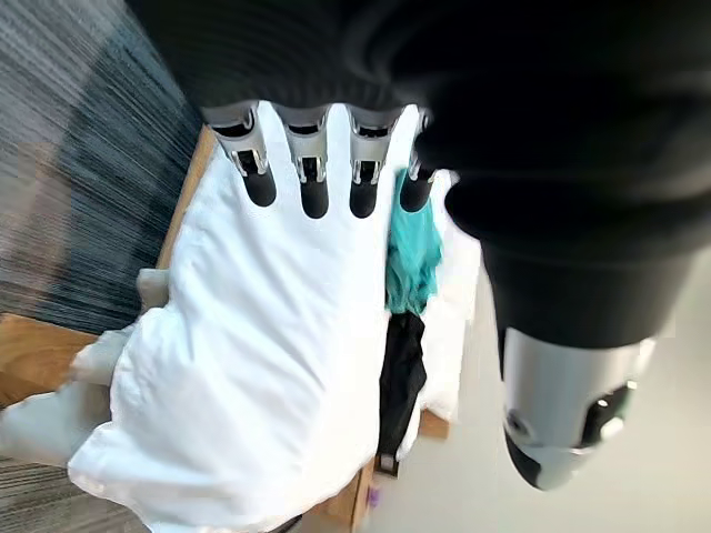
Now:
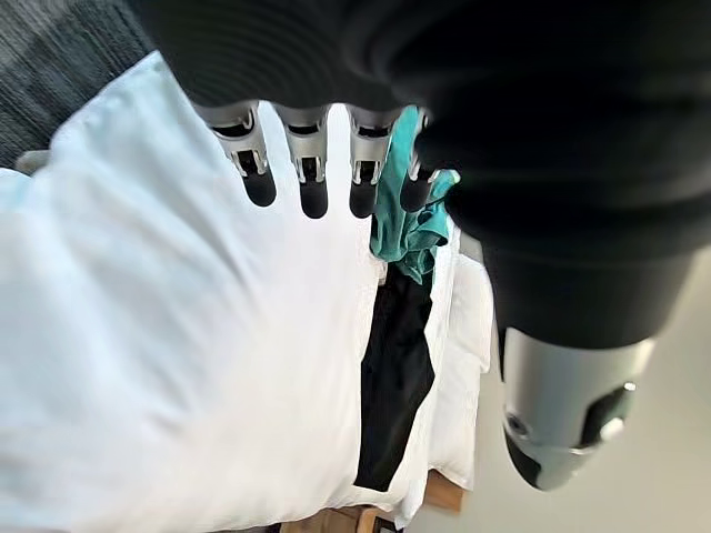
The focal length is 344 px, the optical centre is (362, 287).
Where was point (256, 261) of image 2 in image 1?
[328, 365]
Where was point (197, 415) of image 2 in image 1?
[304, 459]
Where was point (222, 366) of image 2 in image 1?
[315, 431]
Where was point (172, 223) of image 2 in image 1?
[276, 345]
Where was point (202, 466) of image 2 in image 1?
[307, 483]
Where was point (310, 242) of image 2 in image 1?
[355, 338]
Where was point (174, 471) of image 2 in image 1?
[295, 488]
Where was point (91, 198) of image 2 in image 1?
[221, 329]
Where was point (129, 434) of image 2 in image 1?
[274, 475]
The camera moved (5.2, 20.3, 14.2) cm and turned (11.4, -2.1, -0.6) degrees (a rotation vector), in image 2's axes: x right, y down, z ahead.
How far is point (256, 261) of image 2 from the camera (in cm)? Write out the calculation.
Same point in image 1: (328, 365)
Lens distortion: small
With the camera's turn undone = (328, 365) rotated by (-11.4, 2.1, 0.6) degrees = (338, 441)
Disparity in y = 441 − 261 = 180 px
Pixels from centre = 441 − 287 = 154 px
Depth = (focal length × move down − pixels from centre × move ahead) / disparity = (344 × 20.3 − 154 × 14.2) / 180 = (6983.2 − 2186.8) / 180 = 4796.4 / 180 = 26.6 cm
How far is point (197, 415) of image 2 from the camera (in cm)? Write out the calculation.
Same point in image 1: (304, 459)
Lens distortion: small
With the camera's turn undone = (304, 459) rotated by (-11.4, 2.1, 0.6) degrees = (308, 553)
Disparity in y = 553 − 415 = 138 px
Pixels from centre = 553 − 287 = 266 px
Depth = (focal length × move down − pixels from centre × move ahead) / disparity = (344 × 20.3 − 266 × 14.2) / 138 = (6983.2 − 3777.2) / 138 = 3206 / 138 = 23.2 cm
